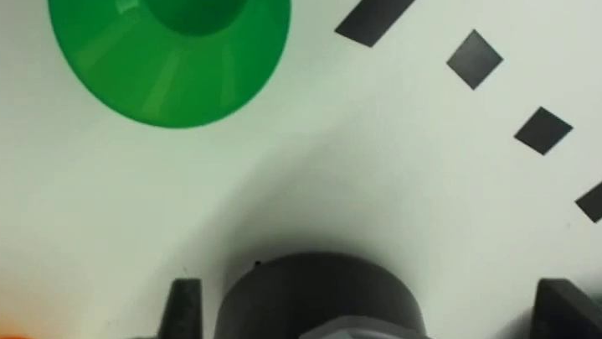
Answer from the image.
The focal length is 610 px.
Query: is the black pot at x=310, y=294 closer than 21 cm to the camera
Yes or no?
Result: No.
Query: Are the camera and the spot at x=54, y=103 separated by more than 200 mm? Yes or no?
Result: Yes.
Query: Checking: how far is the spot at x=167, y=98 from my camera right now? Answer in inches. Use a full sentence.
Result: In this image, the depth of the spot at x=167, y=98 is roughly 8 in.
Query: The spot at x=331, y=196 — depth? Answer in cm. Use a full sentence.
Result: The estimated depth of the spot at x=331, y=196 from the camera is 31 cm.
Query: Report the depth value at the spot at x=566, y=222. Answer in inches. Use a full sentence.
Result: Measured from the camera, the spot at x=566, y=222 is 13 in away.
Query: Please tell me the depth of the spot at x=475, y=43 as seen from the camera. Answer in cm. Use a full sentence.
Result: The spot at x=475, y=43 appears at a camera distance of 28 cm.
